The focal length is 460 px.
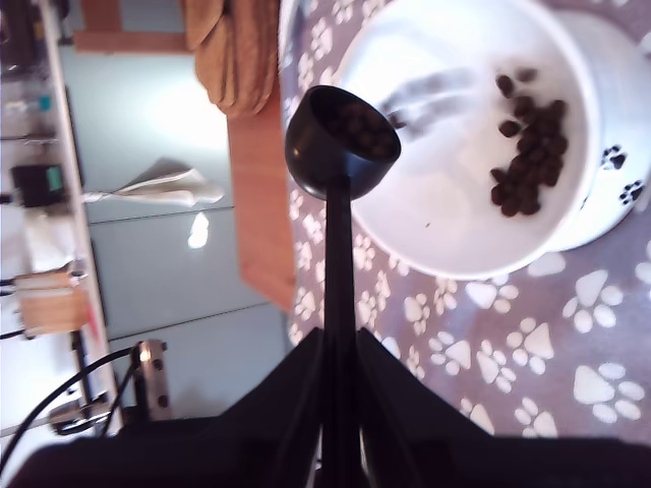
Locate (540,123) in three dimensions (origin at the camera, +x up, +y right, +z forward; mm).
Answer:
(52, 88, 195)

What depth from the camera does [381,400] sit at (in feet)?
0.300

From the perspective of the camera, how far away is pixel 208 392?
6.756ft

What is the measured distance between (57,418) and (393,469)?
2.486 m

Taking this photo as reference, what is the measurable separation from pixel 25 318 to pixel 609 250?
90.59 inches

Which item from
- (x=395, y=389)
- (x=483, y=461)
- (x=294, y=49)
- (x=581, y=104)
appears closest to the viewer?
(x=483, y=461)

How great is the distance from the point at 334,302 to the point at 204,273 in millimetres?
1843

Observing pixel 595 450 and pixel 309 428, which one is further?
pixel 309 428

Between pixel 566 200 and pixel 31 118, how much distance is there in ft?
7.637

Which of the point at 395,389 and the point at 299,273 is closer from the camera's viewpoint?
the point at 395,389

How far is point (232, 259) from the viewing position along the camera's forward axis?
76.00 inches

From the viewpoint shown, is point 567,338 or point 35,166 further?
point 35,166

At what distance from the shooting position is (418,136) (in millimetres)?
251

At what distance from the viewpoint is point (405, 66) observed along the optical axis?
0.230 m

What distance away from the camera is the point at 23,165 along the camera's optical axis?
78.13 inches

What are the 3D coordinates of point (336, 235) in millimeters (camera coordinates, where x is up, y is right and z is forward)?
(4, 1, 154)

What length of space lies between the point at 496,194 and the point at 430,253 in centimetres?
4.3

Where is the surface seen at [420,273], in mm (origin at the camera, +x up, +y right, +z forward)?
(-20, 65, 339)

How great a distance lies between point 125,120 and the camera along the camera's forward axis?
5.361 feet

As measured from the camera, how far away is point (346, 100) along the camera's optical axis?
0.645ft

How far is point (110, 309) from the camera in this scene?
1788 millimetres

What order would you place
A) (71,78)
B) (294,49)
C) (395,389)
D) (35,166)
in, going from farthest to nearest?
(35,166) → (71,78) → (294,49) → (395,389)

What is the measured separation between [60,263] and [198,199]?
2.433 feet
